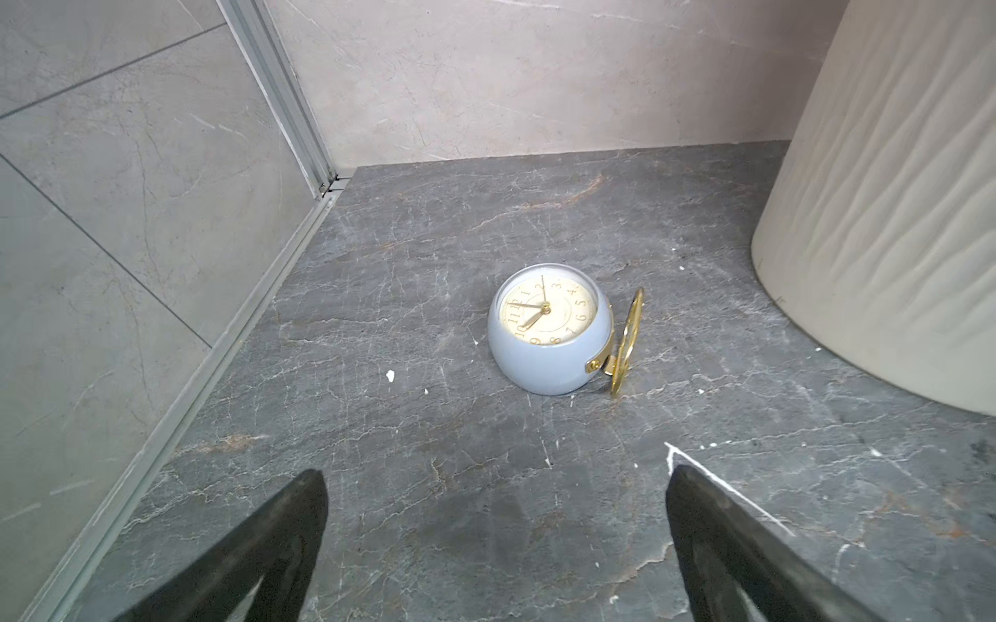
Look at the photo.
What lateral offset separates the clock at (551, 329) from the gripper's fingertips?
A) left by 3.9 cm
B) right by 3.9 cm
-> B) right by 3.9 cm
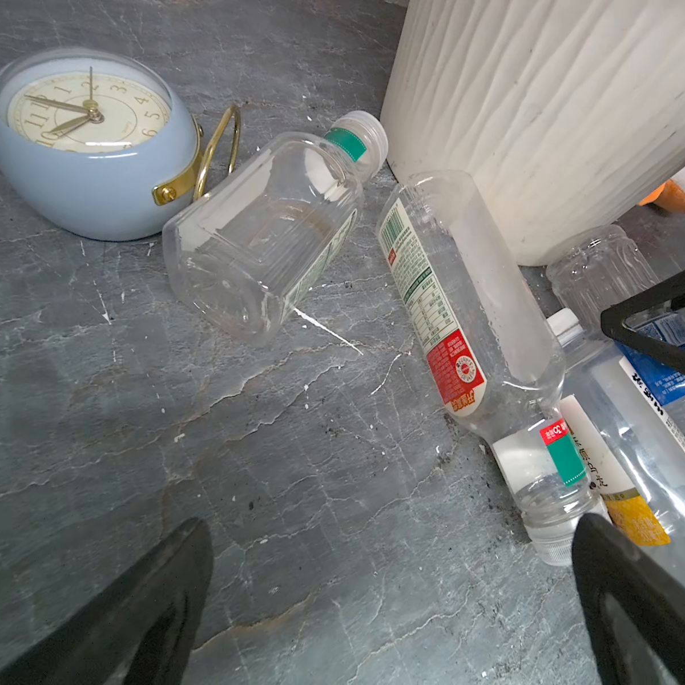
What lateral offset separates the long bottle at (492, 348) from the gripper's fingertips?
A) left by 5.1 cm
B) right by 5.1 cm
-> B) right by 5.1 cm
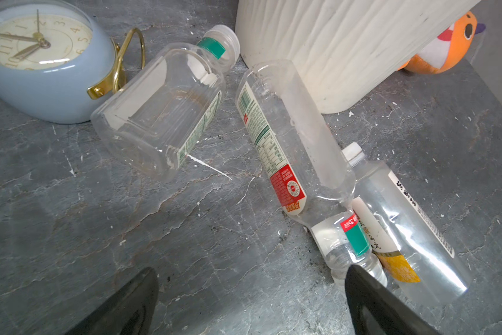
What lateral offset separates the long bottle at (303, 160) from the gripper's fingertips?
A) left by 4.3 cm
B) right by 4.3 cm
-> B) right by 4.3 cm
